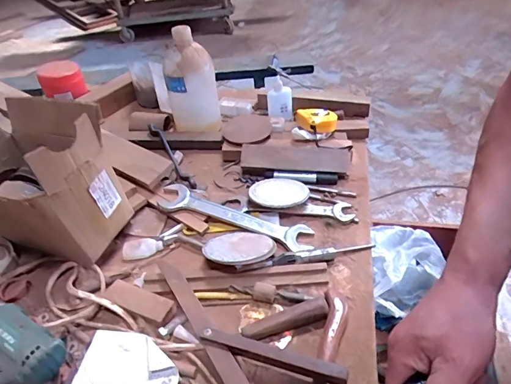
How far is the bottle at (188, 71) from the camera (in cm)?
76.7
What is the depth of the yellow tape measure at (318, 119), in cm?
74.5
